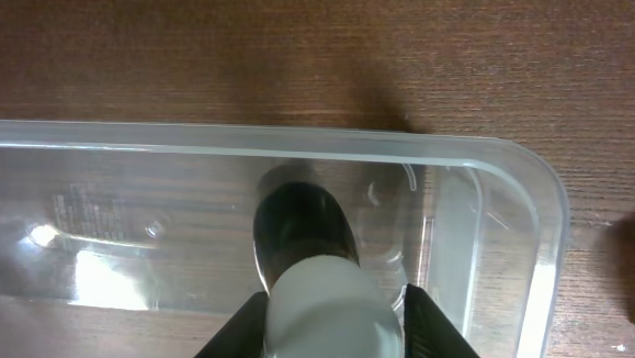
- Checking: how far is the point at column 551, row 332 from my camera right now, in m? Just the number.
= 0.19
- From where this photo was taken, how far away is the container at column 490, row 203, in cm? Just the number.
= 18
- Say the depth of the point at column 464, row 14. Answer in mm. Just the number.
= 161
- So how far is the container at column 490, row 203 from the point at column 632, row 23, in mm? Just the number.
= 99
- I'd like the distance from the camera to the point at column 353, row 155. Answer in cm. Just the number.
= 18
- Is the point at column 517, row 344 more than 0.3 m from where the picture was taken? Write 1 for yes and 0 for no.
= 0
